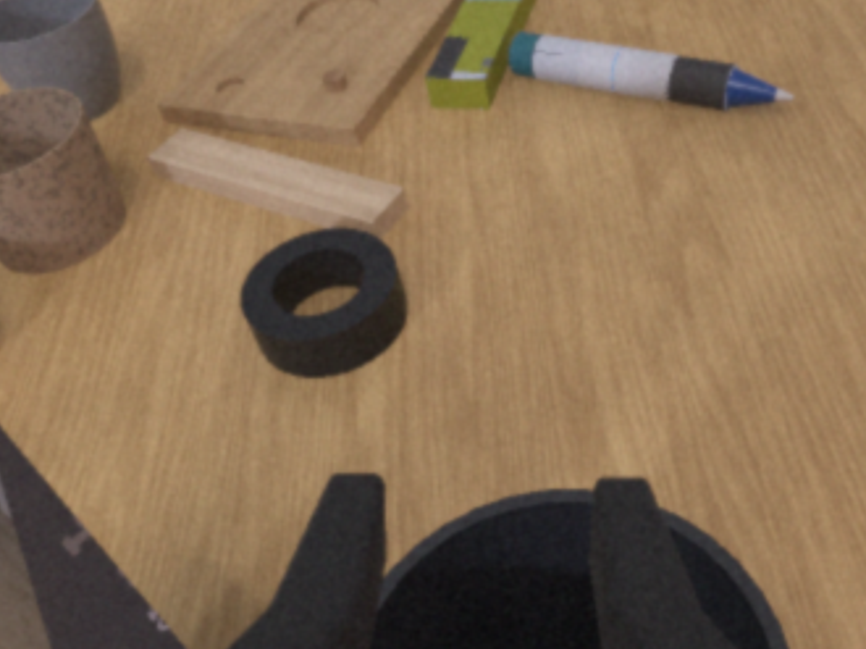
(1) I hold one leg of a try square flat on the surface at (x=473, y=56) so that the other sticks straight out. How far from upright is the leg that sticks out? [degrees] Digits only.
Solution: 0
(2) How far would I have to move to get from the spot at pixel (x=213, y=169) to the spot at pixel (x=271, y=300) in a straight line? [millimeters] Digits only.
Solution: 100
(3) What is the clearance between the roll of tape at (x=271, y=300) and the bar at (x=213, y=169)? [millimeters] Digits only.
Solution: 13
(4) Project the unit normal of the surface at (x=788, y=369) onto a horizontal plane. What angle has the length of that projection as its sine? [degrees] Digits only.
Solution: 0
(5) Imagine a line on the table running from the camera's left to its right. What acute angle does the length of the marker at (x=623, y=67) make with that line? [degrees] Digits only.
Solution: 31
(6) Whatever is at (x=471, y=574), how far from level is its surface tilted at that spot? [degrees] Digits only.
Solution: 90
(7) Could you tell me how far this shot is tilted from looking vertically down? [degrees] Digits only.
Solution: 45
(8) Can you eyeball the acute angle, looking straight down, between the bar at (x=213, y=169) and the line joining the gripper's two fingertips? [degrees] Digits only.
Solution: 29
